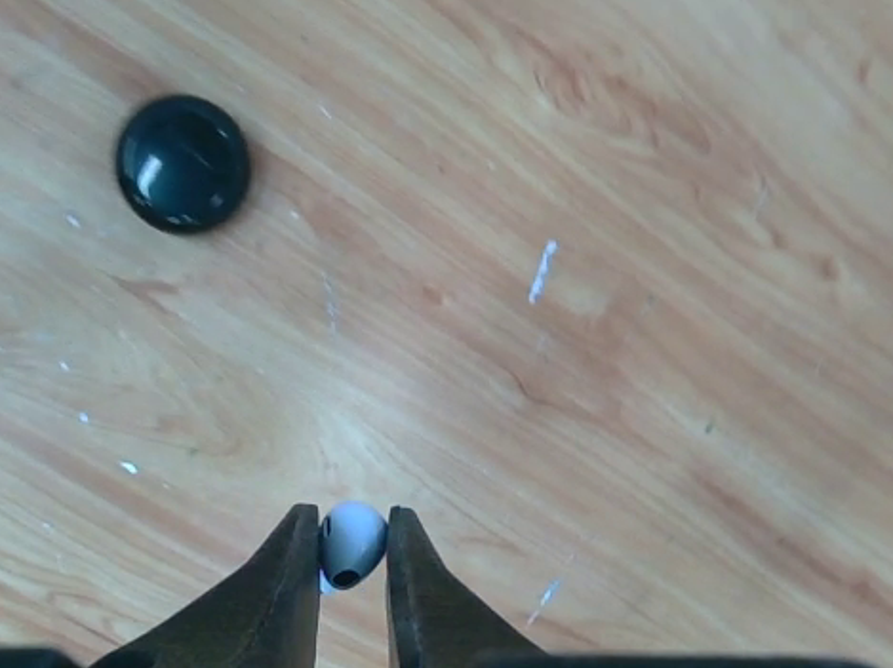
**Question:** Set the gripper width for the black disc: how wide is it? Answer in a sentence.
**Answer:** The black disc is roughly 46 mm across.

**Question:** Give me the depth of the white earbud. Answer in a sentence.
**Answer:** In camera coordinates, the white earbud has a depth of 143 mm.

